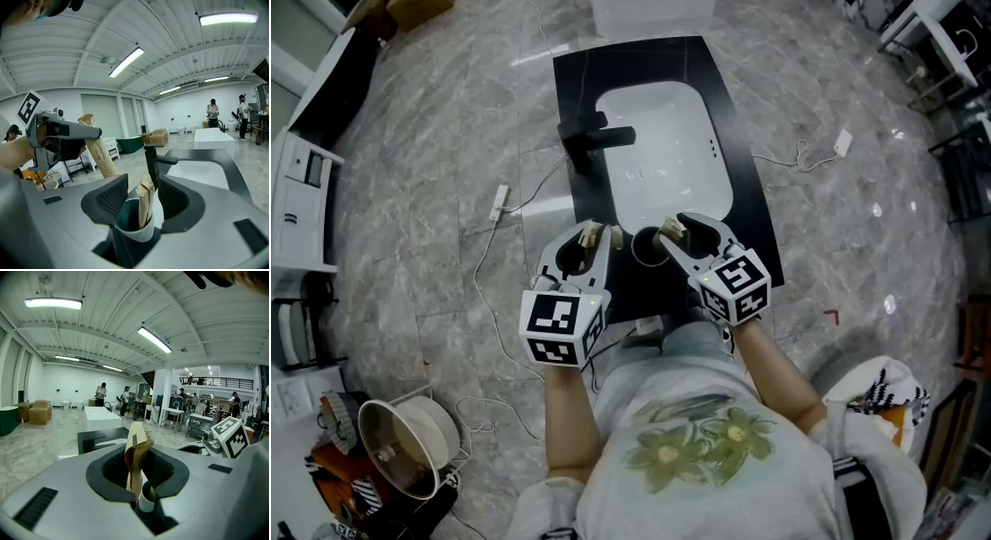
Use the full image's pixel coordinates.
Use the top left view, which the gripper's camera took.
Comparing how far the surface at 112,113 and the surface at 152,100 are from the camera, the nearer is the surface at 112,113.
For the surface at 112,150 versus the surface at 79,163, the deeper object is the surface at 112,150.
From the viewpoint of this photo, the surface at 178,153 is 0.6 meters away.
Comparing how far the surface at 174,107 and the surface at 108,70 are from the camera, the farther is the surface at 174,107.
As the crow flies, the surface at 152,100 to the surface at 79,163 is 5.7 meters.
